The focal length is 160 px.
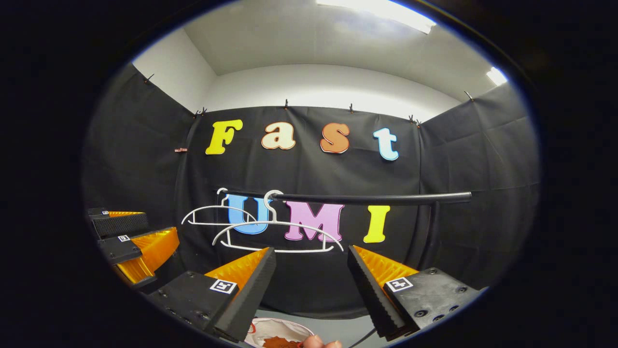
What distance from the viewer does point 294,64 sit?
169.0 centimetres

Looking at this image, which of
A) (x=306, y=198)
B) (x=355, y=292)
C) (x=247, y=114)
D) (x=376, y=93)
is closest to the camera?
(x=306, y=198)

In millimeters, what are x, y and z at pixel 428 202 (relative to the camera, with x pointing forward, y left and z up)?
(173, -168, -40)

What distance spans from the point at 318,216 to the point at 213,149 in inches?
35.39

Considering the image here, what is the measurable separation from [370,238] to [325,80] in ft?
6.505

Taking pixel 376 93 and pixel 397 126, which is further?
pixel 376 93

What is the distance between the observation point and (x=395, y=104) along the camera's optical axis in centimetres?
155.8

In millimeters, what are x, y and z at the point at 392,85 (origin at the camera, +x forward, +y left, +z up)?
(1663, -1214, 1560)

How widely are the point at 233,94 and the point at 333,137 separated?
146.9 cm

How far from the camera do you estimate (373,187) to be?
95.8cm

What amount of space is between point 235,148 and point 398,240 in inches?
52.90

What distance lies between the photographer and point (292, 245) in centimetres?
83.4

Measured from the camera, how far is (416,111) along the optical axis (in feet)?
5.116

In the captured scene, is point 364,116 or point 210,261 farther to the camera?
point 364,116

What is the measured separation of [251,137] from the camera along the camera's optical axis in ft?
3.225

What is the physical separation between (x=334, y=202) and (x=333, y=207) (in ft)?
2.085

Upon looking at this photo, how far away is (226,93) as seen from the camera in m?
1.471

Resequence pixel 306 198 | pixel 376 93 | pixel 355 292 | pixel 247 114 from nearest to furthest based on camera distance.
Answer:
pixel 306 198
pixel 355 292
pixel 247 114
pixel 376 93

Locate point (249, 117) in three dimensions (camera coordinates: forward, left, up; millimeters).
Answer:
(1016, 458, 512)

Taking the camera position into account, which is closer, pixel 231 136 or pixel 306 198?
pixel 306 198

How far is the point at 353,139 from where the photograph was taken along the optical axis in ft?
3.394

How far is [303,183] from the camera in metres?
0.940

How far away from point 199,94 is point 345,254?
243.4cm
